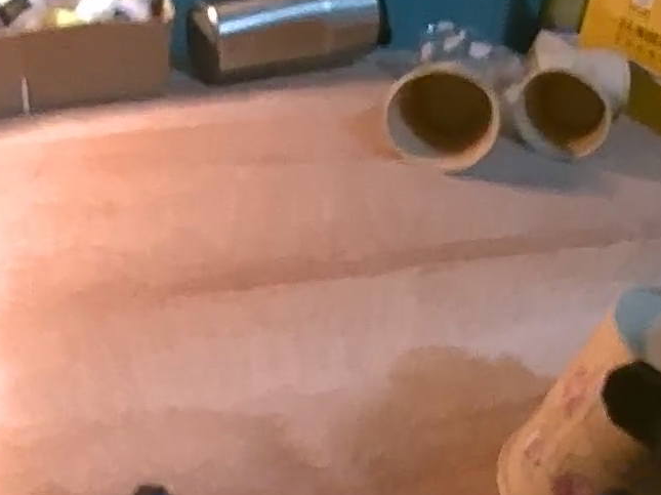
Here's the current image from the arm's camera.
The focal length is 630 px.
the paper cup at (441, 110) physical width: 3.0 inches.
